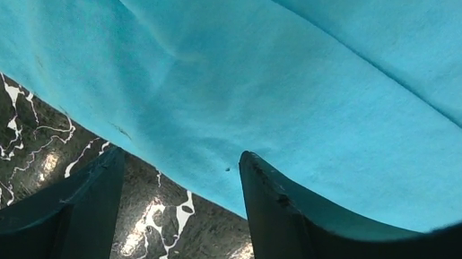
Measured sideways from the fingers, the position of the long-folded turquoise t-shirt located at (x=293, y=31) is 4.8 centimetres right.
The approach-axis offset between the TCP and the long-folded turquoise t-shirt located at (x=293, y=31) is 4.4 centimetres.
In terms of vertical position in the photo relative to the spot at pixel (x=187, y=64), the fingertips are further down.
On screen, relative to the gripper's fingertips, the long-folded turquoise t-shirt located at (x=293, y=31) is higher.
